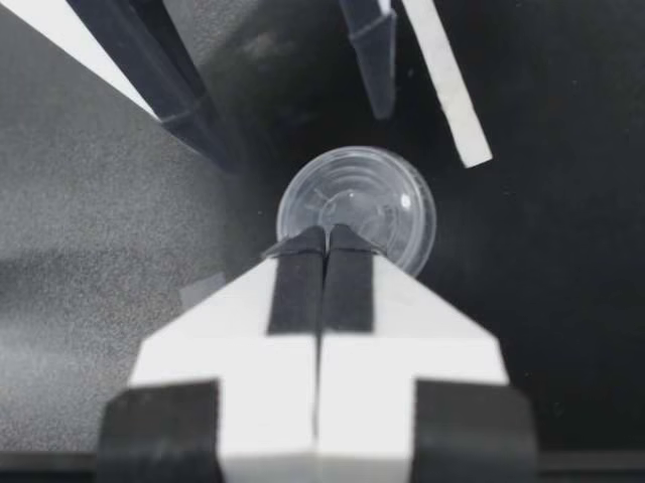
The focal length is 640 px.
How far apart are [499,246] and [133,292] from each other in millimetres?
133

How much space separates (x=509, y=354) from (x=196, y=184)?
12.6 centimetres

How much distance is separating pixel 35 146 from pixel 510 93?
196 millimetres

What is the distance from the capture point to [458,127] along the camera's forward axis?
204mm

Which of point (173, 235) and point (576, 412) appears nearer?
point (576, 412)

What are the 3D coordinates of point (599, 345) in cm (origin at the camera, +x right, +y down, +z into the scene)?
(7.7, 2.6, 17.6)

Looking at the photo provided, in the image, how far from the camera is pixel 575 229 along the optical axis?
0.607 ft

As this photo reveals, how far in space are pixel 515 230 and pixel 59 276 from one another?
0.174 metres

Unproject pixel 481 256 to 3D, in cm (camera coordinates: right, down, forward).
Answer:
(4.9, 0.2, 19.4)

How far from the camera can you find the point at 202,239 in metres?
0.232

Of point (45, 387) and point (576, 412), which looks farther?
point (45, 387)

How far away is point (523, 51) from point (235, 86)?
4.06 inches

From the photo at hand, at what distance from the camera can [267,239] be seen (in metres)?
0.221

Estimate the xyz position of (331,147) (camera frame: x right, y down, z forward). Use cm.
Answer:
(0.4, -3.5, 21.9)

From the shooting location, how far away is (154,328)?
232 millimetres

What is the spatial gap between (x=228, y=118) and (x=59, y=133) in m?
0.082

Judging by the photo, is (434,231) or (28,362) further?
(28,362)

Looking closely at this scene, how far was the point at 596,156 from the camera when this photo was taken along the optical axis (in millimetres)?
186

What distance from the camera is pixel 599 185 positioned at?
7.27 inches

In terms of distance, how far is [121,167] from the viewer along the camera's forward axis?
25.3 centimetres

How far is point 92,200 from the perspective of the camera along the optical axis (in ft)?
0.839
